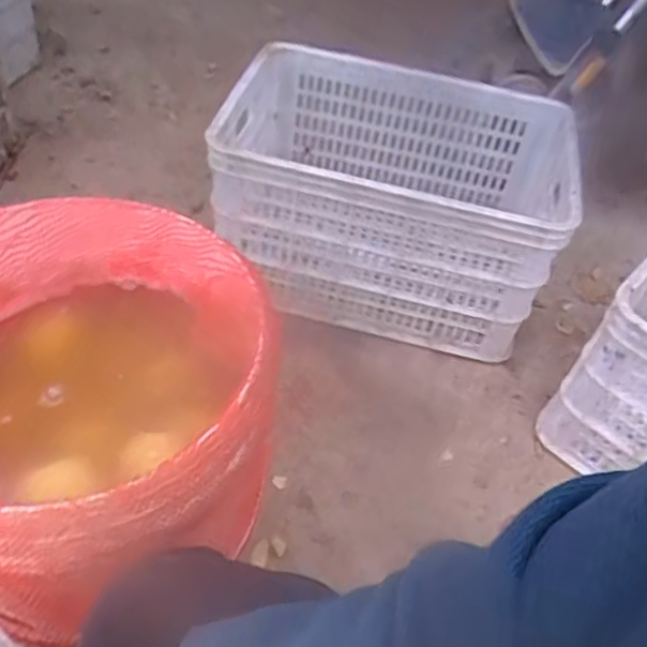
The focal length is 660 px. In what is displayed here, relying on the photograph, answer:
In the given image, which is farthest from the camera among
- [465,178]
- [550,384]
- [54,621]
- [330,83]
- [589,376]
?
[465,178]

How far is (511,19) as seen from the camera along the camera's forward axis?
59.25 inches

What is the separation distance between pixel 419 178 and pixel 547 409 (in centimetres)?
58.5

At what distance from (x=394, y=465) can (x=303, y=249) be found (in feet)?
1.156

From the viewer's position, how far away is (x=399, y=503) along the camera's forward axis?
890 millimetres

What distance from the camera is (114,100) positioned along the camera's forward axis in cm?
151.7

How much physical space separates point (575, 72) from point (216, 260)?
1073mm

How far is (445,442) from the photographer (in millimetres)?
964

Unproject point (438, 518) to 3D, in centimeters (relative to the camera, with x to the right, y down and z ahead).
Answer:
(15.3, 26.0, 88.4)

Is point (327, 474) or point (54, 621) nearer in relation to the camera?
point (54, 621)

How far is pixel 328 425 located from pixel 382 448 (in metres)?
0.084

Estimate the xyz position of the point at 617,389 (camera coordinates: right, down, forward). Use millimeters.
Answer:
(369, 83, 833)

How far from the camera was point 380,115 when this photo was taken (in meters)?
1.270

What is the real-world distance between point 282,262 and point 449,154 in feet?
1.537

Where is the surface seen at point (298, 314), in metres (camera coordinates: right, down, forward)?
(-0.042, -0.015, 1.119)

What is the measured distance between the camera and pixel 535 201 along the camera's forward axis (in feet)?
4.080

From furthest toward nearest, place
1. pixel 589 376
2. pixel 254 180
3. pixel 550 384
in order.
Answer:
pixel 550 384, pixel 254 180, pixel 589 376

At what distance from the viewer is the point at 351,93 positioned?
4.072 feet

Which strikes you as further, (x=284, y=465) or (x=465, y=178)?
(x=465, y=178)

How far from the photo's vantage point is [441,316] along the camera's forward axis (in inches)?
41.40

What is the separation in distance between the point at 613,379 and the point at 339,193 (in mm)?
433

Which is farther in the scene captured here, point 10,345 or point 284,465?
point 284,465

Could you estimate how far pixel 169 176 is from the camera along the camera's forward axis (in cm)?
137.1
